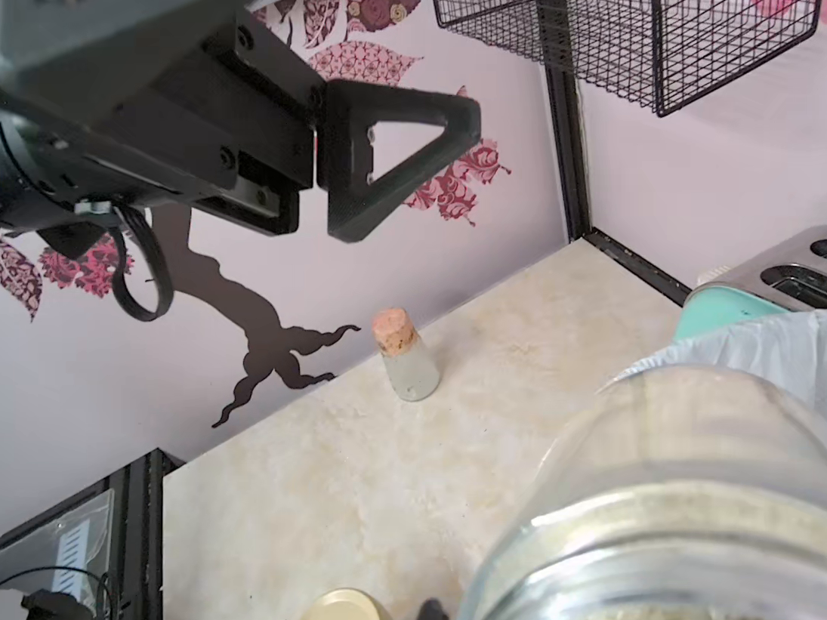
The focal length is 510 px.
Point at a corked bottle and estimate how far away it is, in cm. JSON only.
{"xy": [409, 362], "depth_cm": 63.7}
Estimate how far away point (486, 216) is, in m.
0.782
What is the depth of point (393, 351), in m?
0.623
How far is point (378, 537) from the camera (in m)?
0.552
